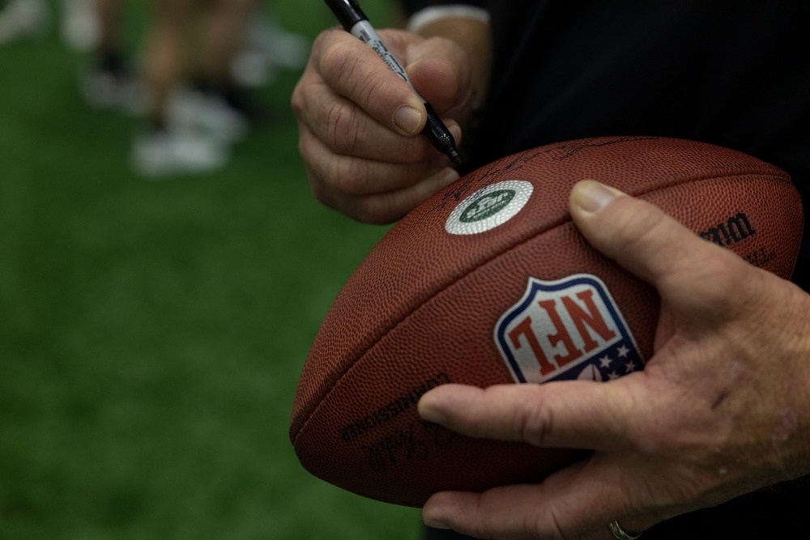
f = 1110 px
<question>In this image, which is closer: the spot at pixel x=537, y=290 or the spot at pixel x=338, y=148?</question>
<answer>The spot at pixel x=537, y=290 is closest.</answer>
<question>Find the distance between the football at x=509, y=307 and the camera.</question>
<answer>Roughly 504 millimeters from the viewpoint.</answer>
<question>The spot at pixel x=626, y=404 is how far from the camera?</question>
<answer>It's 466 millimeters away.</answer>
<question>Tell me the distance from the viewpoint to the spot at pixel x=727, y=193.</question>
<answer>524 millimeters from the camera.</answer>
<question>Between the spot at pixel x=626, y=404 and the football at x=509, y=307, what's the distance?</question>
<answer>roughly 71 millimeters</answer>
